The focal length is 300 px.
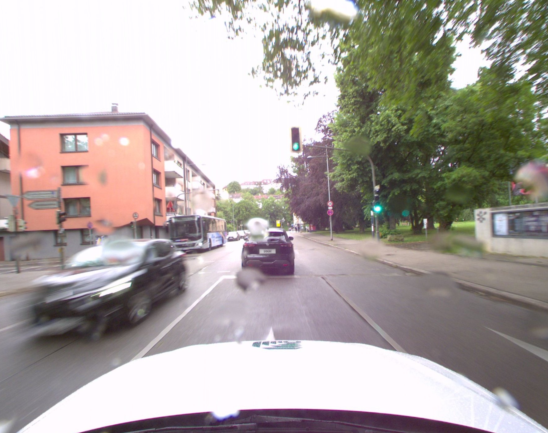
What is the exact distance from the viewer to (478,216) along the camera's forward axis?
12939 mm

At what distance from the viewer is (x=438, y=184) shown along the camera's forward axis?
2321cm

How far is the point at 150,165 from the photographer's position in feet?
90.3

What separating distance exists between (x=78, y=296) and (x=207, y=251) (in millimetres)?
18869

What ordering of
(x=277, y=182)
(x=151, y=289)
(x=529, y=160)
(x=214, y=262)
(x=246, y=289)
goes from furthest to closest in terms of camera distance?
(x=277, y=182) > (x=529, y=160) > (x=214, y=262) > (x=246, y=289) > (x=151, y=289)

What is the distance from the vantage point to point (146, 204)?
26020 millimetres

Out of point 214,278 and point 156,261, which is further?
point 214,278

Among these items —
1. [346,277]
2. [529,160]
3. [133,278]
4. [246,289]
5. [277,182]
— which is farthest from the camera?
[277,182]

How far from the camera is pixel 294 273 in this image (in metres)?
10.1

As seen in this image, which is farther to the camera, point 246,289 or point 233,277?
point 233,277

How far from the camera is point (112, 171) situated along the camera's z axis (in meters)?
25.8

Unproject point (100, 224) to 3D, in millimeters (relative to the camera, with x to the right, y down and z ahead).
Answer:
(-14945, 690, 25642)

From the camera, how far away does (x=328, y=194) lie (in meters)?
37.9

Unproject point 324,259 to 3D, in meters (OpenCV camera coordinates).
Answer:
(2.53, 2.12, 14.96)

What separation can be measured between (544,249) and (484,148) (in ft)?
40.9

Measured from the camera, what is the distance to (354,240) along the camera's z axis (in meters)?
28.5

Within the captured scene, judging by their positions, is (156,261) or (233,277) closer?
(156,261)

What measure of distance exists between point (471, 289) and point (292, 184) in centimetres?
4932

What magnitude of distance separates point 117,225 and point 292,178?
3484 centimetres

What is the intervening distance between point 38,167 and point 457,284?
31.2 metres

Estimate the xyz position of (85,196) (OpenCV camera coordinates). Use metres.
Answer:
(-16.23, -1.68, 25.66)

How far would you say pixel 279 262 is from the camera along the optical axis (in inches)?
374

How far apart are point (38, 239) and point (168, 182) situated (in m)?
14.1
